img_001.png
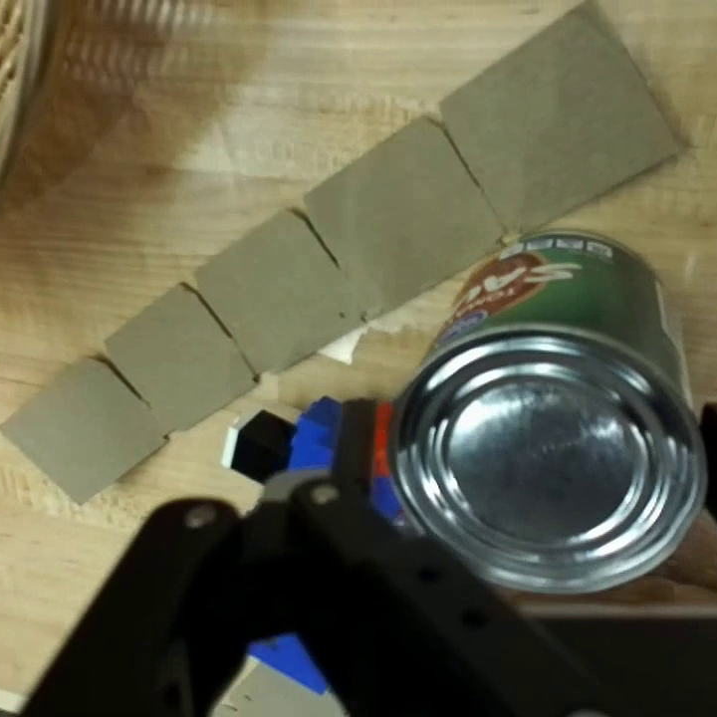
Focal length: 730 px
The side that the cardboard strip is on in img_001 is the right.
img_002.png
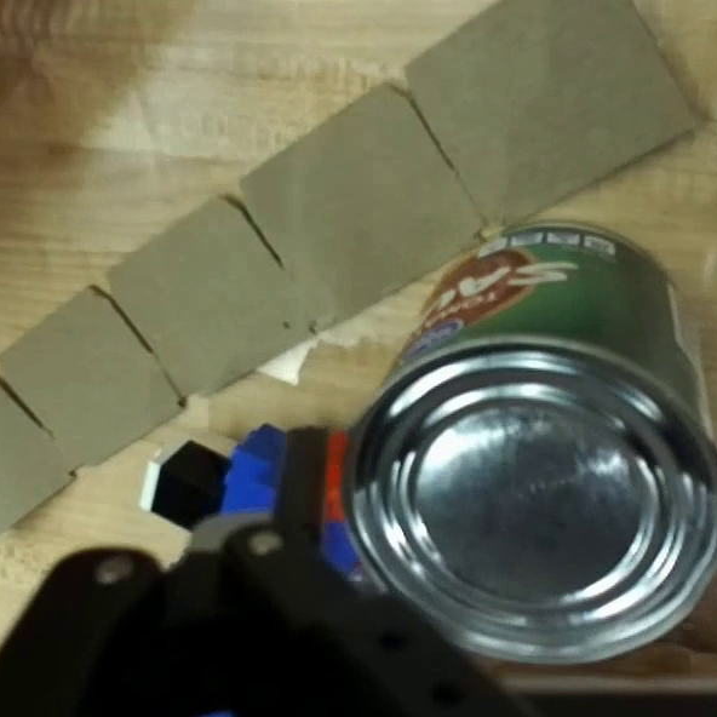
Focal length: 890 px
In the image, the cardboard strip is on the right.
